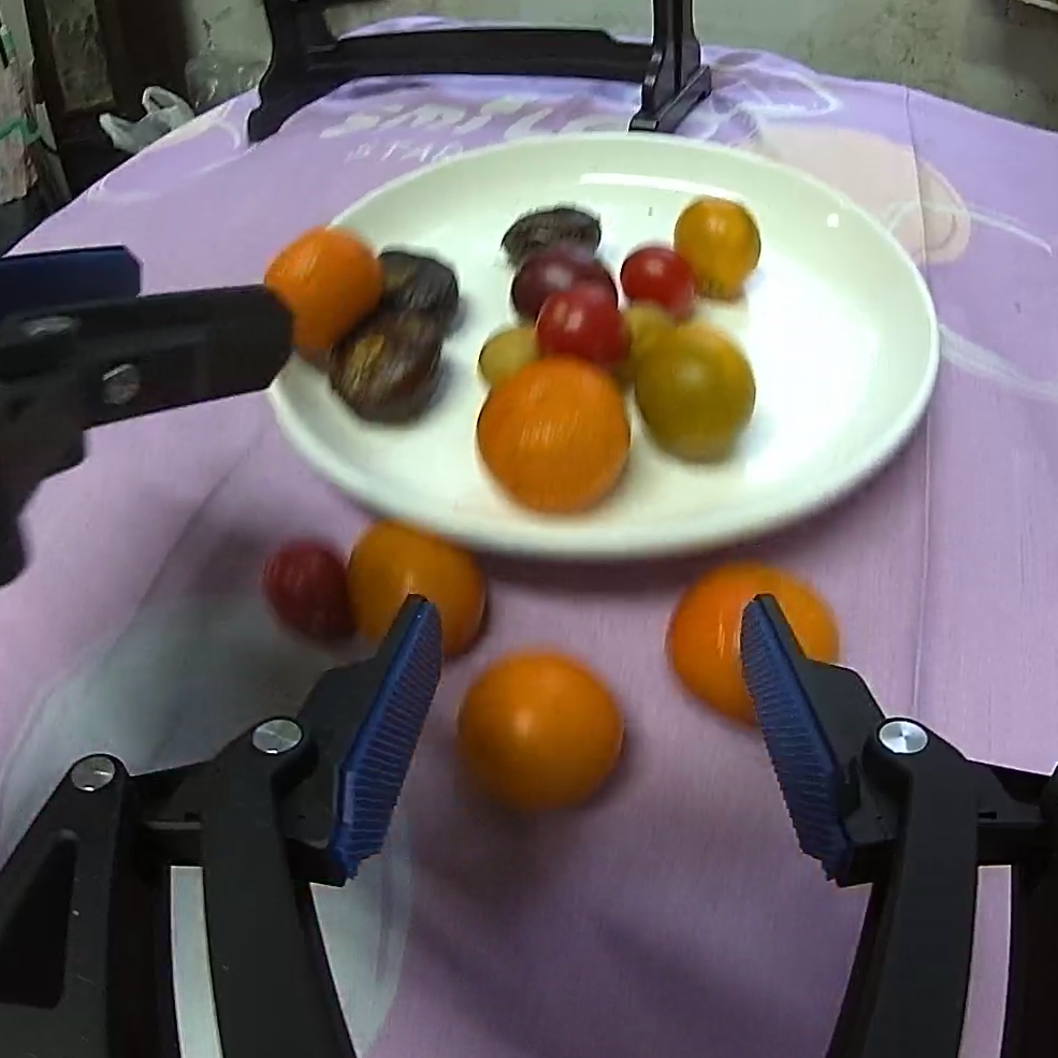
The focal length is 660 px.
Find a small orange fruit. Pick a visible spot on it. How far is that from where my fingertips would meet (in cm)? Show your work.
Where the fingertips would meet: pixel (599, 623), depth ≈ 12.9 cm
Small orange fruit: pixel (556, 429), depth ≈ 17.7 cm
Forward = object depth - fingertip depth = 17.7 - 12.9 = 4.8 cm
Right of the fingertips ≈ -1.1 cm
Down from the fingertips ≈ -4.0 cm
Total distance = √(forward² + right² + down²) = √(4.8² + (-1.1)² + (-4.0)²) = 6.3 cm
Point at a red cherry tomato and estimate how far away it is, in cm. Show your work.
Position in the image: (652, 278)
Edge pixels: (623, 263), (694, 292)
Span in pixels = √((694 - 623)² + (292 - 263)²) = 77 px
Physical span ≈ 2.9 cm
Depth = focal length · physical span / span in pixels = 660 · 2.9 / 77 = 24.9 cm
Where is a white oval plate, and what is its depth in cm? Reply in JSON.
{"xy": [837, 317], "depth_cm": 25.2}
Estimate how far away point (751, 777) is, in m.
0.148
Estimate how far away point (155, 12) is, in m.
1.044
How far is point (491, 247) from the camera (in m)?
0.299
